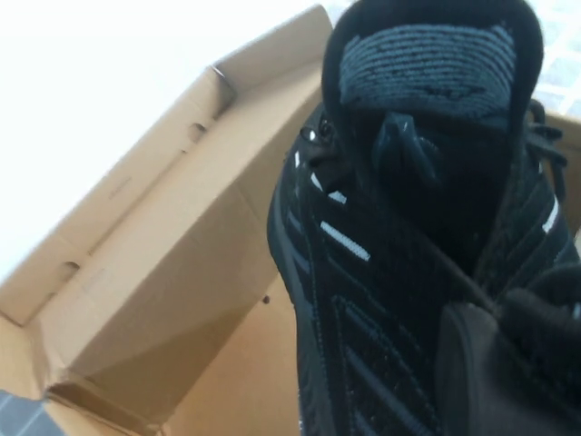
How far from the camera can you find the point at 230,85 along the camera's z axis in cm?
59.4

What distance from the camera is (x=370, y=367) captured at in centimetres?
14.1

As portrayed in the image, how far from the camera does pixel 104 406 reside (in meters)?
0.382

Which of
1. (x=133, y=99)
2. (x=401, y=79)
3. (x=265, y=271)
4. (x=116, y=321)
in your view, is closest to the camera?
(x=401, y=79)

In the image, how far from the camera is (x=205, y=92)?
22.96 inches

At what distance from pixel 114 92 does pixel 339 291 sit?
43.2cm

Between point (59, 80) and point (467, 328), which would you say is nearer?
point (467, 328)

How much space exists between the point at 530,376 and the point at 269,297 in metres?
0.390

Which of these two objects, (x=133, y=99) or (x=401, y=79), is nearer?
(x=401, y=79)

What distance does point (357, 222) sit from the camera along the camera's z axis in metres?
0.159

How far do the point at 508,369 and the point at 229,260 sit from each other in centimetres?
34.4

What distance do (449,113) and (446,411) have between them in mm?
80

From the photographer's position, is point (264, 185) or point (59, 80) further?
point (59, 80)

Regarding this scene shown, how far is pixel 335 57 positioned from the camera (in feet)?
0.452

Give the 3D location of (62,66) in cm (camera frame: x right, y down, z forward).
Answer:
(-19.3, -14.1, 47.8)

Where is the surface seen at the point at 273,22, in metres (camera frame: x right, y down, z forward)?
(-0.016, -0.240, 0.640)

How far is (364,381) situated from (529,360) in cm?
5.5

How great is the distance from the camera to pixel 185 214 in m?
0.404

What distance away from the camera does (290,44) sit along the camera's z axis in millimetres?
473

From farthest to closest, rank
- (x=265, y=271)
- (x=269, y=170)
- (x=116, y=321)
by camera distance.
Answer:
(x=265, y=271) > (x=269, y=170) > (x=116, y=321)

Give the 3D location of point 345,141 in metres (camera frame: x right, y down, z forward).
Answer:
(0.016, -0.025, 0.156)

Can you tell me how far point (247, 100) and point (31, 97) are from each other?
0.630 ft

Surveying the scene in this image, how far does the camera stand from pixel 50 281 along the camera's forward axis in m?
0.520
